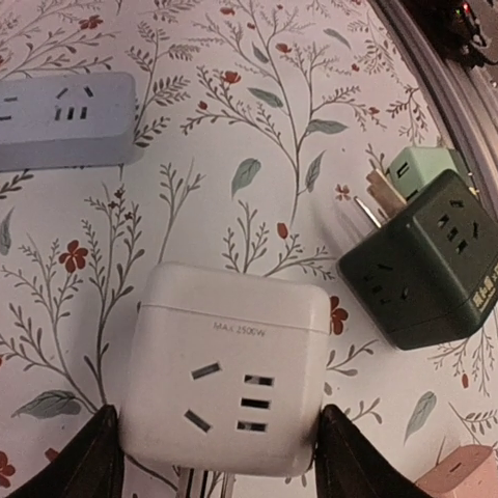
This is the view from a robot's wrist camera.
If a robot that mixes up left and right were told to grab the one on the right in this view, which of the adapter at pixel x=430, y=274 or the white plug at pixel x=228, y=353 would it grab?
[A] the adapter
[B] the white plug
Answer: B
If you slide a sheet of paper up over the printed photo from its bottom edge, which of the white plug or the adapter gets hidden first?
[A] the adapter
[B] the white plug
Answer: B
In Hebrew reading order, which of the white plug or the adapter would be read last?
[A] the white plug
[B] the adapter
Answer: A
